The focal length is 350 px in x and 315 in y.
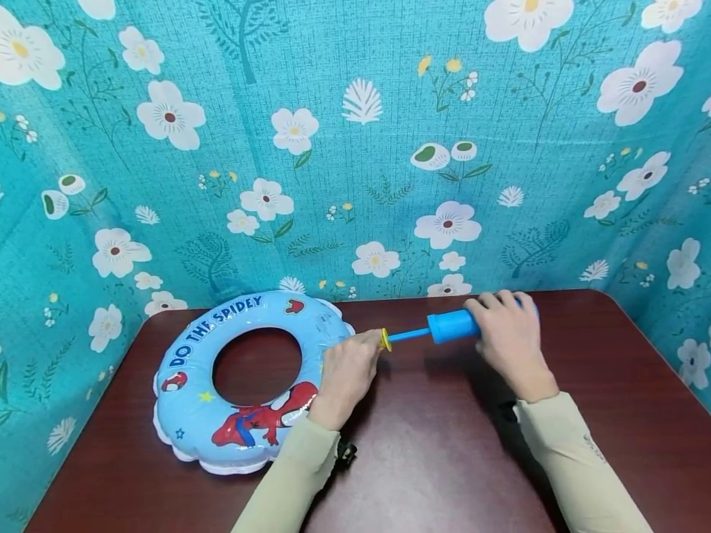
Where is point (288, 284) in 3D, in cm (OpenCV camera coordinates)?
(-14.4, 4.2, 74.8)

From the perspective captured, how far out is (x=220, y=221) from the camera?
63.4cm

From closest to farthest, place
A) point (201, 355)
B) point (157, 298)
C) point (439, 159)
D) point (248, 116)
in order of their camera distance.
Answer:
point (248, 116), point (439, 159), point (201, 355), point (157, 298)

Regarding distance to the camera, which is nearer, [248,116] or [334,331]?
[248,116]

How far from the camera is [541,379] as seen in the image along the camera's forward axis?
0.445 meters

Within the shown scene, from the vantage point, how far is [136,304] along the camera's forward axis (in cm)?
73.3

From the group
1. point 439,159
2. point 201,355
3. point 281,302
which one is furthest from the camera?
point 281,302

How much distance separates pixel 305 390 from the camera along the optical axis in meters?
0.544

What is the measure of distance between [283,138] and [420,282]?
0.417 meters

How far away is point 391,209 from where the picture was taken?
0.617 meters

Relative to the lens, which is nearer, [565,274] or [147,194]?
[147,194]

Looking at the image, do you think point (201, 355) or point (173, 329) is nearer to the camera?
point (201, 355)

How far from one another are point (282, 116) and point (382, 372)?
502 millimetres

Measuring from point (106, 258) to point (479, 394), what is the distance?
721mm

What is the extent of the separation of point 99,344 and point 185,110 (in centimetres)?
46.3

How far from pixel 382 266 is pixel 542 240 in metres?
0.296

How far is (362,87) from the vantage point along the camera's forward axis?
0.481 m

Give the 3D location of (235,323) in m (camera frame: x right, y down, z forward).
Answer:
(-0.230, 0.121, 0.667)

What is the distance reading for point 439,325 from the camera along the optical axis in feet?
1.790

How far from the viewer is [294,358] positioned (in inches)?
24.82

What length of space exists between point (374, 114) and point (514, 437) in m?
0.570

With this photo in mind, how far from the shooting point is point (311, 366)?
58.3cm

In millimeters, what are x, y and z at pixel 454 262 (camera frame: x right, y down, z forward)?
(198, -9, 708)
